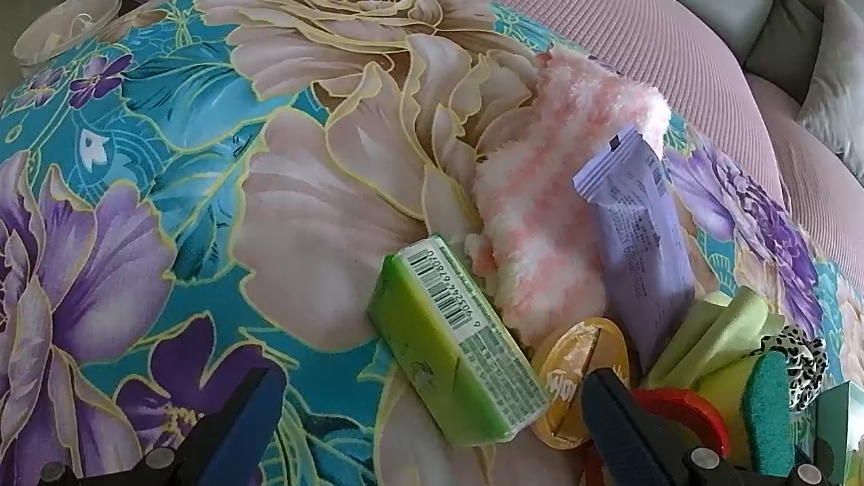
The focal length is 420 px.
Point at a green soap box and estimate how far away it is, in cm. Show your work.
Location: (458, 336)
Opposite edges: (391, 254), (512, 438)
Size in pixels = sqrt((512 - 391)^2 + (438 - 254)^2) = 220 px
True size: about 6.3 cm
Distance = focal length * true size / size in pixels = 420 * 6.3 / 220 = 12.0 cm
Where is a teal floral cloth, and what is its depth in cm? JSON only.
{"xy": [91, 215], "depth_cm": 14.2}
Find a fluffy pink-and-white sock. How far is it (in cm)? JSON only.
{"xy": [538, 207], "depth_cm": 16.8}
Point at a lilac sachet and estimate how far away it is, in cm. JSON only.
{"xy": [637, 220], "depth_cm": 14.7}
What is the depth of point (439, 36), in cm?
25.3
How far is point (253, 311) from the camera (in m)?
0.145
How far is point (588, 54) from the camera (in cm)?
31.9
